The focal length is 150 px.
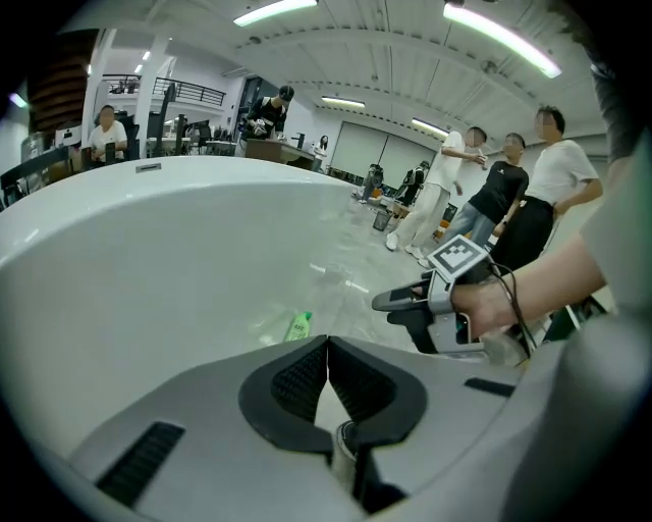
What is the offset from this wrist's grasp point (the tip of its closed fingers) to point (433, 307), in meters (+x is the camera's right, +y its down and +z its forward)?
(0.130, 0.006, 0.059)

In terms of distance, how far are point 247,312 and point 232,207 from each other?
253 millimetres

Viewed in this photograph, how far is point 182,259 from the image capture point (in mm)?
131

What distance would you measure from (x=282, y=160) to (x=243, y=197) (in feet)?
5.502

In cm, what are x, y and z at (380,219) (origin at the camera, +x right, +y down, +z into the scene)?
(88.9, -67.0, 235.8)

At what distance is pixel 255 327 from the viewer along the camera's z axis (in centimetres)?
40.2

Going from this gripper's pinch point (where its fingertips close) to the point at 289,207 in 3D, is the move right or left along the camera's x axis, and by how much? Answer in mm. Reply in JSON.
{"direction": "left", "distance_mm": 78}

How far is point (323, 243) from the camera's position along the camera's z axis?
68.7cm

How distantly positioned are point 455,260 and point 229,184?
0.300 meters

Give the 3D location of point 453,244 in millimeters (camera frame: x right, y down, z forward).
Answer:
(192, -26, 191)

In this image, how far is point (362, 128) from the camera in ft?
14.532

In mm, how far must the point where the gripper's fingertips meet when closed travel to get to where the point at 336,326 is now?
651

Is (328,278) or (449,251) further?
(328,278)

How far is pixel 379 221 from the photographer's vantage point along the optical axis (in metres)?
2.369

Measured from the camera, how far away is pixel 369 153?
4.764 meters

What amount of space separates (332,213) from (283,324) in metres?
0.514

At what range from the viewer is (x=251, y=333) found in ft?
1.298

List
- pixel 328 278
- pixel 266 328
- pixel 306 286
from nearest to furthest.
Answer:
pixel 266 328
pixel 306 286
pixel 328 278

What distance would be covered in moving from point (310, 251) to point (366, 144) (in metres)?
6.019

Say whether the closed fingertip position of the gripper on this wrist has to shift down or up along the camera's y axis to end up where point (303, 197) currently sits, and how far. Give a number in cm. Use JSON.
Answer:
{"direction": "up", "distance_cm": 19.3}

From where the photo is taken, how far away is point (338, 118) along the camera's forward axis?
438.4cm

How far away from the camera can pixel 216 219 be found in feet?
0.505

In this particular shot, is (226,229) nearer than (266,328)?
Yes

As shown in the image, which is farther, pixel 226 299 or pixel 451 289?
pixel 226 299

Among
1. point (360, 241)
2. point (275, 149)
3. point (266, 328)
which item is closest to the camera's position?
point (266, 328)

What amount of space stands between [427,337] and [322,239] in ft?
1.701

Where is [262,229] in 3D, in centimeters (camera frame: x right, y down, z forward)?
(-10.6, -5.3, 24.6)
